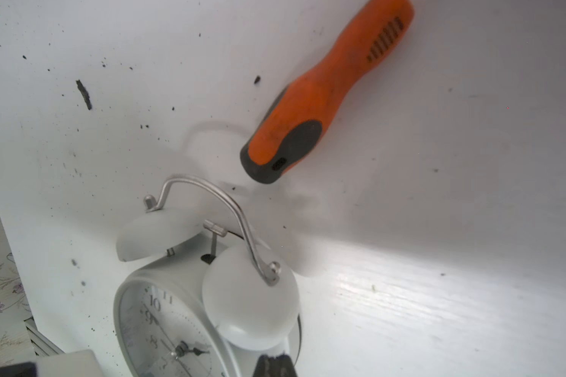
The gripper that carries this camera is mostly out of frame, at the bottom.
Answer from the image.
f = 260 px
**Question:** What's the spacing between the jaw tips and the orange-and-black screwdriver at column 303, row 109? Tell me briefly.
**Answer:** The gap is 3.7 in.

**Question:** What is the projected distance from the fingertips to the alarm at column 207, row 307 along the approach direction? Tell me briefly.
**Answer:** About 1.0 in along the axis.

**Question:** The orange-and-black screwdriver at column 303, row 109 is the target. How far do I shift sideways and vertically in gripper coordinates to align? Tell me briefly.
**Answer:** You'd move 0.5 in right and 3.1 in up.

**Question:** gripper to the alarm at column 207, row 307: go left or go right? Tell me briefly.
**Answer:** Left, that's it.

